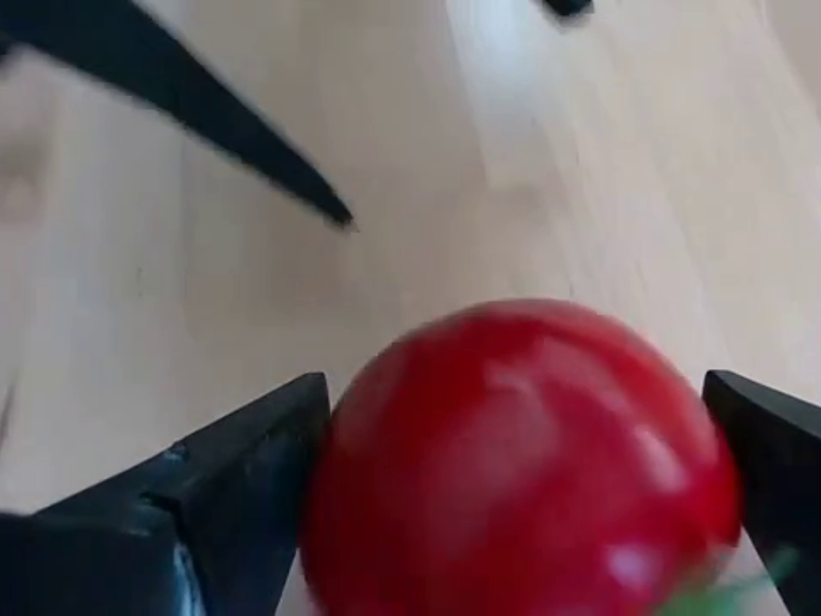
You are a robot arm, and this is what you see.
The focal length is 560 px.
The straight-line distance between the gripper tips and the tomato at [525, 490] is 3.8 centimeters.
